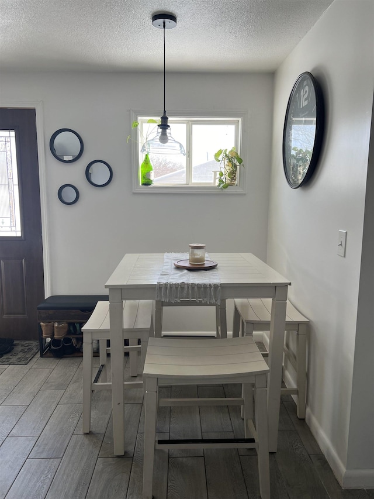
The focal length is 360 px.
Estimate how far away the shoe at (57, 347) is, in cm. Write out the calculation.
Opposite edges: (56, 339), (56, 357)
True span across the line of sight ≈ 15.5 cm
Span in the image = 357 - 339 = 18 px
Depth = focal length × true span / span in the image = 360 × 15.5 / 18 = 310.0 cm
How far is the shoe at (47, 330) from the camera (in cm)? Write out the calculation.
Opposite edges: (47, 322), (47, 338)
True span across the line of sight ≈ 13.3 cm
Span in the image = 338 - 322 = 16 px
Depth = focal length × true span / span in the image = 360 × 13.3 / 16 = 299.2 cm
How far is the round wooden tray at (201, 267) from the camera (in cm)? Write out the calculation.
Opposite edges: (173, 264), (217, 265)
True span across the line of sight ≈ 25.0 cm
Span in the image = √((217 - 173)² + (265 - 264)²) = 44 px
Depth = focal length × true span / span in the image = 360 × 25.0 / 44 = 204.5 cm
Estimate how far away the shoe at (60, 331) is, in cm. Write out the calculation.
Opposite edges: (61, 322), (61, 339)
True span across the line of sight ≈ 14.0 cm
Span in the image = 339 - 322 = 17 px
Depth = focal length × true span / span in the image = 360 × 14.0 / 17 = 296.5 cm
